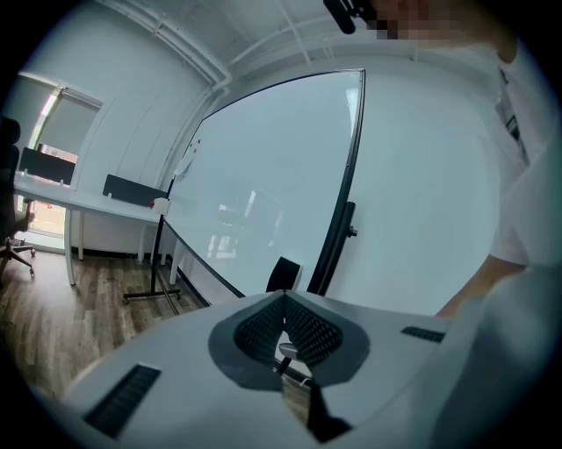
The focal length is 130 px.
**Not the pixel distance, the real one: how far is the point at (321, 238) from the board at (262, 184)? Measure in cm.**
21.0 cm

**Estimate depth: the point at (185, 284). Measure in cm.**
138.4 cm

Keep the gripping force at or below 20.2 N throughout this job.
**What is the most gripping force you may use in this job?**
20.2 N

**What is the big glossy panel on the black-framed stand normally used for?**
Writing and drawing with markers

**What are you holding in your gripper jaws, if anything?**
Nothing clearly visible

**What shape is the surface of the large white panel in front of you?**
Rectangular

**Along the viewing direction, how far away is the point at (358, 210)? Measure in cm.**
69.9 cm

